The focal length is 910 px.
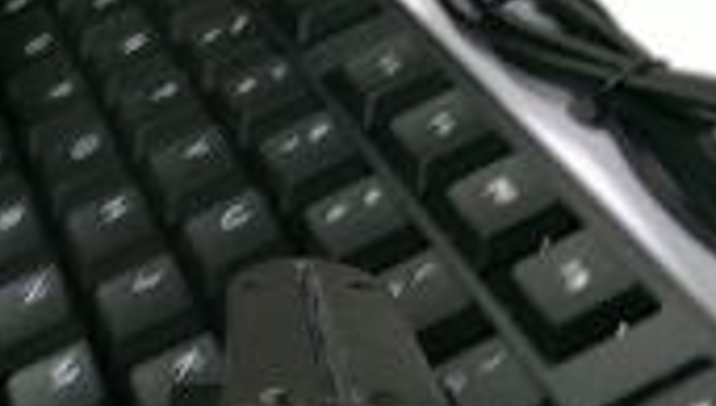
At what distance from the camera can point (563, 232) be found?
153 millimetres

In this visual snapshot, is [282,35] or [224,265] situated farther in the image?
[282,35]

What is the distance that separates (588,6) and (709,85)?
3.7cm

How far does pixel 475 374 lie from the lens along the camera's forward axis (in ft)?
0.442

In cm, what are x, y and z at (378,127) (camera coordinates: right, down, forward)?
(0.3, -1.4, 17.3)

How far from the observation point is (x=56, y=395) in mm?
140

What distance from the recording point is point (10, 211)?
16.8 cm

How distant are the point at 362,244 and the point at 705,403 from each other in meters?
0.055

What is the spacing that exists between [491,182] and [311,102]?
1.58 inches

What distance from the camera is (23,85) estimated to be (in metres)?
0.191

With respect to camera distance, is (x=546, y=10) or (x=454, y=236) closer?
(x=454, y=236)

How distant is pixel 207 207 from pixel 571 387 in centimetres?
6.9

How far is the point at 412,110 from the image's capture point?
169 millimetres

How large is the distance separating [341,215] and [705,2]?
10.6 cm

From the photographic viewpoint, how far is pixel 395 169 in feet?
0.545

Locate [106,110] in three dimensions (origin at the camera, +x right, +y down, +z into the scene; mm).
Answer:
(-53, -19, 187)

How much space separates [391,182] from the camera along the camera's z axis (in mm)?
164

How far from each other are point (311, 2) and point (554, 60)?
5.0 centimetres

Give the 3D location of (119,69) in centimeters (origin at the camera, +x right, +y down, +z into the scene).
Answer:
(-5.1, -2.9, 19.0)

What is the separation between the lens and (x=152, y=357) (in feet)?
0.476
